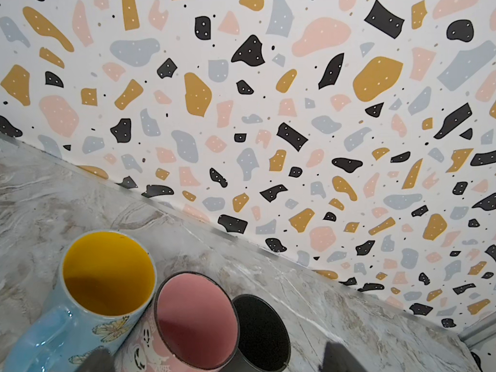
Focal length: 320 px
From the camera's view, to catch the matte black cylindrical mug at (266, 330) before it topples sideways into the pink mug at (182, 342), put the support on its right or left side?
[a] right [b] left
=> b
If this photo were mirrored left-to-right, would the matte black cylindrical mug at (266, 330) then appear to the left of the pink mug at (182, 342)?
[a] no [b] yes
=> b
